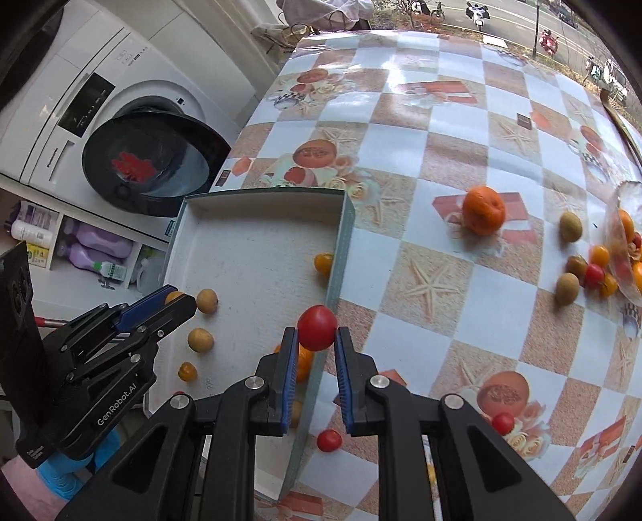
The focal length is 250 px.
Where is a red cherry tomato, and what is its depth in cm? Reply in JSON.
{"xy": [317, 324], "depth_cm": 11.5}
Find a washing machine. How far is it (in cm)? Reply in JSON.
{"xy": [132, 160], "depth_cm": 43.9}
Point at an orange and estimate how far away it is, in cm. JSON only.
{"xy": [482, 209], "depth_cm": 14.6}
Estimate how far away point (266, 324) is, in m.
0.223
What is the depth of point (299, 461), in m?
0.178
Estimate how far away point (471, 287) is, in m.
0.167
